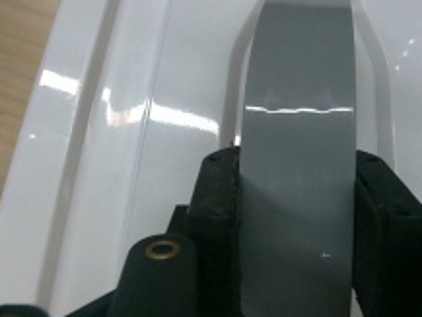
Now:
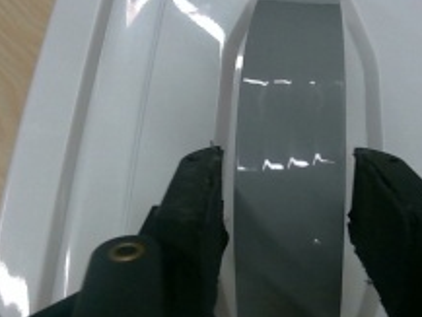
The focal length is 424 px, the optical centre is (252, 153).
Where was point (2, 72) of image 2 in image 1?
out of view
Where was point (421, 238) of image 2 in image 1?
on the gripper
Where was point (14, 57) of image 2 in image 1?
out of view
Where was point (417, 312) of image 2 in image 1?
on the gripper
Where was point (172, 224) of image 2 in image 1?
on the gripper
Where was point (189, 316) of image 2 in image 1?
on the gripper
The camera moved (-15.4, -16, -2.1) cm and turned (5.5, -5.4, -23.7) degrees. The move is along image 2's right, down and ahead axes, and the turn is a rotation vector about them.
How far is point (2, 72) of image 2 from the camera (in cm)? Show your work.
In image 1: out of view, so can't triangulate
Depth by eye ~ 27.6 cm
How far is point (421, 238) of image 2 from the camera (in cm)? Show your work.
In image 1: it moves with the camera, so can't triangulate
Depth by eye ~ 7.3 cm
